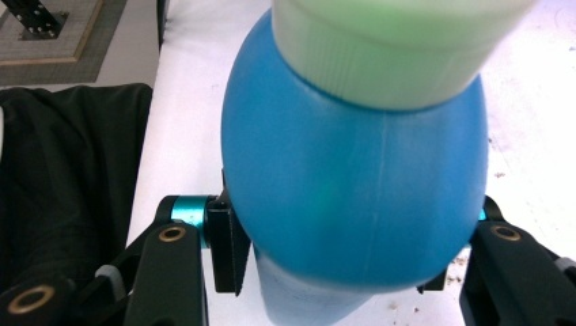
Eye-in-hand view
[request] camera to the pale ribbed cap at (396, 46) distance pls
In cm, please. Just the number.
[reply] 4.3
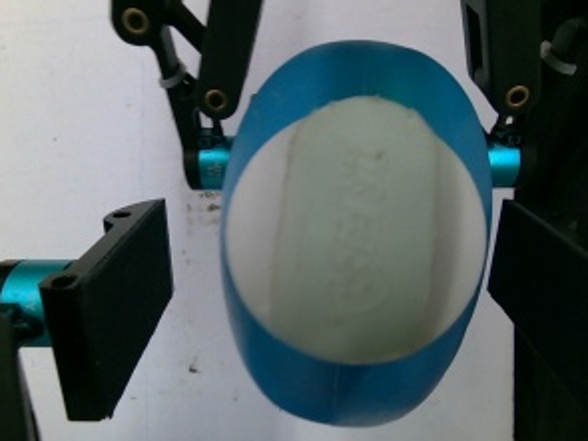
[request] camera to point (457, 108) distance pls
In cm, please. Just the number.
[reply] 9.7
